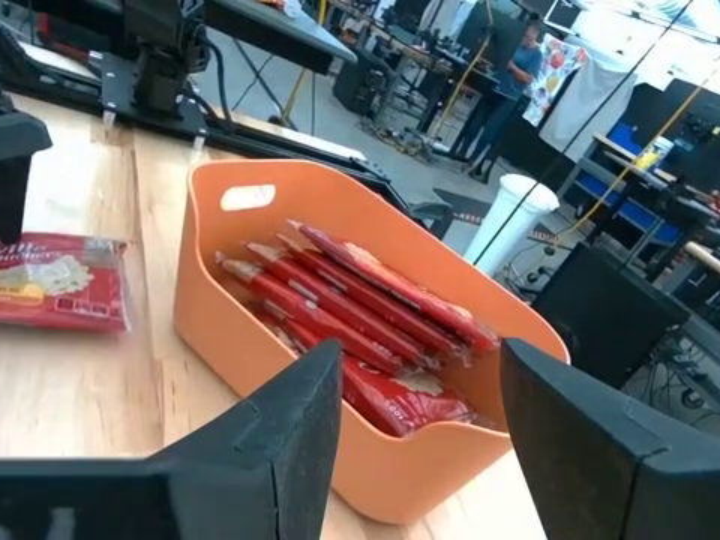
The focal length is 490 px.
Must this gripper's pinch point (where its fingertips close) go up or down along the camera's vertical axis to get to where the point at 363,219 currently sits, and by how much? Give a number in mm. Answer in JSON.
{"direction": "up", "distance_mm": 65}

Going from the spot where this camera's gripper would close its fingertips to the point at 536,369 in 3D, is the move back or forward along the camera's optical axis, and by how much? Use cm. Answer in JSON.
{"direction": "back", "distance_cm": 2.2}

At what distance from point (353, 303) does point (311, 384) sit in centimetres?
27.2

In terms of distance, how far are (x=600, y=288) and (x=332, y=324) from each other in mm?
2569

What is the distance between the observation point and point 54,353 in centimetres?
31.1

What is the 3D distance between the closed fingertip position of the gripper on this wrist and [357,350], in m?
0.233

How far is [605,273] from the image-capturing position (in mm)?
2541

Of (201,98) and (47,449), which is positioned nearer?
(47,449)

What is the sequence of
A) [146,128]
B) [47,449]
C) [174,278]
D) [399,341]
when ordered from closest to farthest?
[47,449], [399,341], [174,278], [146,128]

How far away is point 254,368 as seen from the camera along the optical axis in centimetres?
31.1

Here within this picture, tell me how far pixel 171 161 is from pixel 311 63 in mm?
581

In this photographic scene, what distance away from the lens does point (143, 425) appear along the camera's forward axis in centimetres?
29.5

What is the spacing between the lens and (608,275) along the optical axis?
2.527 meters

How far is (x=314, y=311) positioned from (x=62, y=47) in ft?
2.103

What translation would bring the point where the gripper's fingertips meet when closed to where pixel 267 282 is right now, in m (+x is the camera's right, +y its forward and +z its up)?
(-0.083, 0.256, 0.010)

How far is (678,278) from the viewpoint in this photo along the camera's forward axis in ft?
8.821

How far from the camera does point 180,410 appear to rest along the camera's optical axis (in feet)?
1.034

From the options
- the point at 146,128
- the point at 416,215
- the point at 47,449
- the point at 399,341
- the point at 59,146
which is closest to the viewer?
the point at 47,449

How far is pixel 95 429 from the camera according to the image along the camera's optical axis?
0.918 ft

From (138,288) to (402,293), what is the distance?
211 mm

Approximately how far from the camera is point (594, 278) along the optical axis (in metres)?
2.584

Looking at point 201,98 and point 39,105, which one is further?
point 201,98

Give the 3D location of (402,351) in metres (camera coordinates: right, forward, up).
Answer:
(0.030, 0.338, -0.057)

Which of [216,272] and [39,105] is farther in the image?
[39,105]

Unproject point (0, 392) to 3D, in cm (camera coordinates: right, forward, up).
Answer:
(-19.9, 27.5, -6.8)

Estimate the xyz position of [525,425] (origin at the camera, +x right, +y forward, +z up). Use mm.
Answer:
(31, 90, -29)

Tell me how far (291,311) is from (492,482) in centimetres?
21.2
